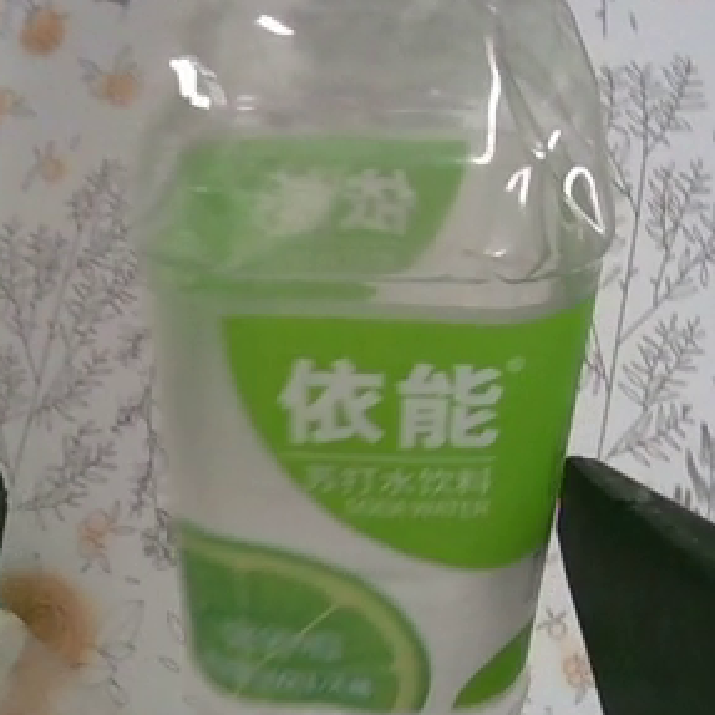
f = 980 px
check: width of the bright green label at pixel (422, 429) < 2.8 centimeters? Write 1 for yes and 0 for no.
Answer:
0
